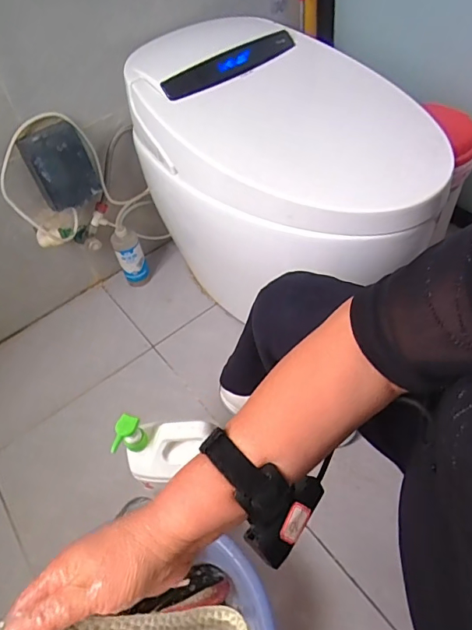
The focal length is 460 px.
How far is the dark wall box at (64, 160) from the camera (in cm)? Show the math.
Endpoints: (40, 127), (82, 206)
Real size ≈ 18.0 cm
Apparent size = sqrt((82 - 40)^2 + (206 - 127)^2) = 89 px
Distance = focal length * real size / apparent size = 460 * 18.0 / 89 = 93.0 cm
